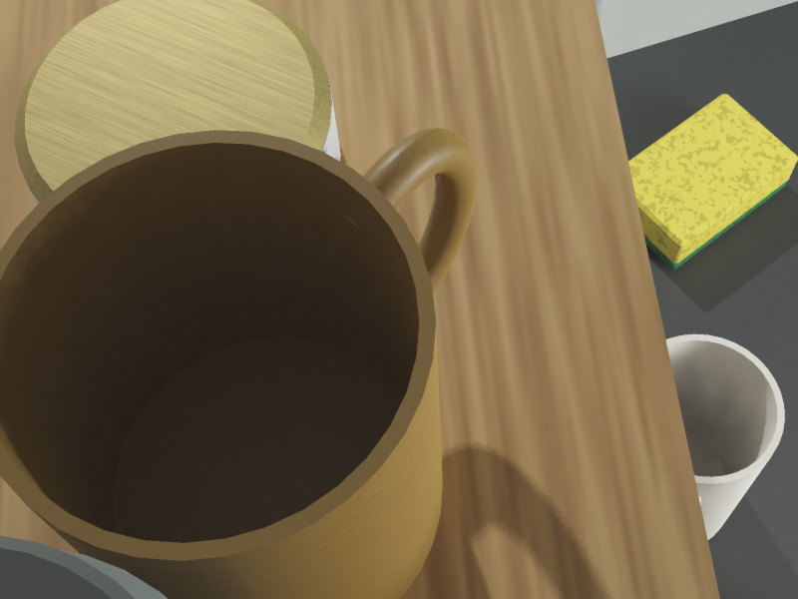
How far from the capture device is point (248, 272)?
28.5 cm

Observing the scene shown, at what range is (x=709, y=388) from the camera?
0.571 meters

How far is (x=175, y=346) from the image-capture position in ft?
0.998

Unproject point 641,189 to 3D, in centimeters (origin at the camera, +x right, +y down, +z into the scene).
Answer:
(13.4, -6.1, 66.4)

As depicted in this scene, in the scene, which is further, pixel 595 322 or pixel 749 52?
pixel 749 52

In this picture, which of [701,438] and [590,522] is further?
[701,438]

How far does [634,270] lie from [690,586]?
8.6 centimetres

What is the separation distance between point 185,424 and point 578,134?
13.9 cm

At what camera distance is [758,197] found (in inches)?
26.52

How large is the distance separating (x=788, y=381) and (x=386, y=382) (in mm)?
391

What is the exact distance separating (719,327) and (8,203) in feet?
1.395

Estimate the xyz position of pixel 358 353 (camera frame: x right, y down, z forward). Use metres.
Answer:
(-0.010, 0.014, 0.312)

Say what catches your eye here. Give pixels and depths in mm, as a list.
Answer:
- mug [234, 363]: 317 mm

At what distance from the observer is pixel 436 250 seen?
0.294 meters

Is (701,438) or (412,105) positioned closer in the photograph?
(412,105)

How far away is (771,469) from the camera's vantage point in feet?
2.034

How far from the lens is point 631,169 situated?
0.670 m

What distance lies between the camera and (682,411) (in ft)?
1.984
